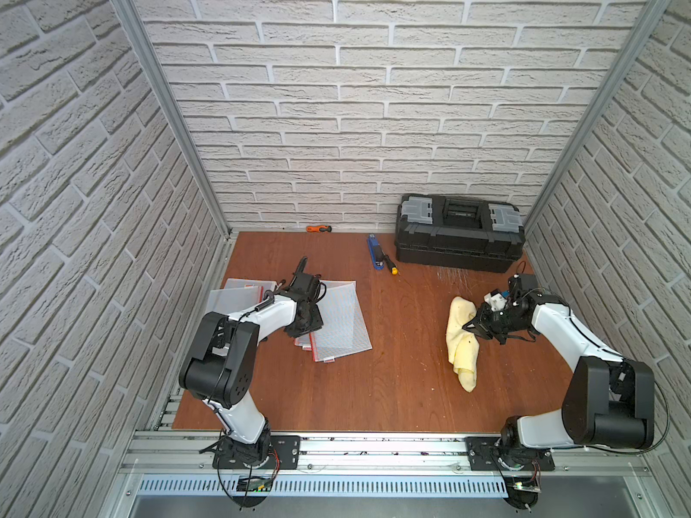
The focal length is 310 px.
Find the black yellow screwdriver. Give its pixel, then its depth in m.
(393, 270), 1.087 m
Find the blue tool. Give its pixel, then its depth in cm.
(378, 257), 109.1 cm
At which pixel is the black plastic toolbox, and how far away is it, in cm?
(475, 237), 98.7 cm
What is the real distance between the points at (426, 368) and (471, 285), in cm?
34.7
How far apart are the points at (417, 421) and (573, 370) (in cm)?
42.6
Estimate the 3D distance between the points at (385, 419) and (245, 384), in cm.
45.0
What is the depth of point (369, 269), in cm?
112.0
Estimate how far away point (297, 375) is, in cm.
88.1
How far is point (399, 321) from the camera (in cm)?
99.3
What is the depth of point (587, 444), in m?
0.45
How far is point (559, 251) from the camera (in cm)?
105.9
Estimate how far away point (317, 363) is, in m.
0.89
